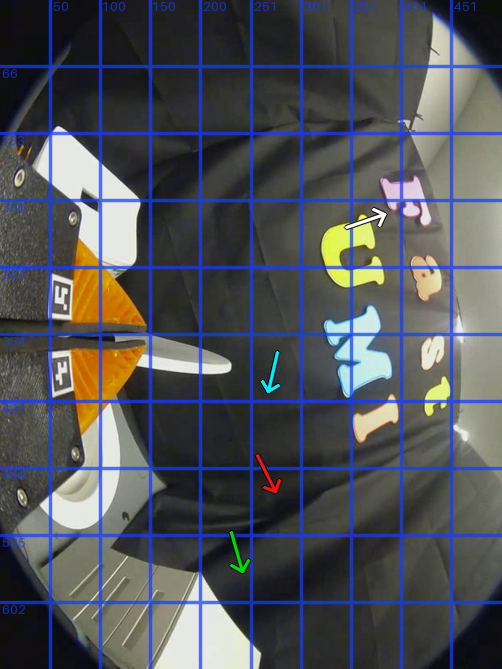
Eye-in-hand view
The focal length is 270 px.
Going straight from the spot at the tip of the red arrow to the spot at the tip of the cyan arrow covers 515 mm.
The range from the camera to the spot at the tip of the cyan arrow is 1070 mm.
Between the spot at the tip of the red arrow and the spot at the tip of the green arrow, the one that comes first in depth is the spot at the tip of the green arrow.
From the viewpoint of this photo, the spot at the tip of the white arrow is 903 mm away.
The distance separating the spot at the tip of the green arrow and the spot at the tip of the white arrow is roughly 1626 mm.
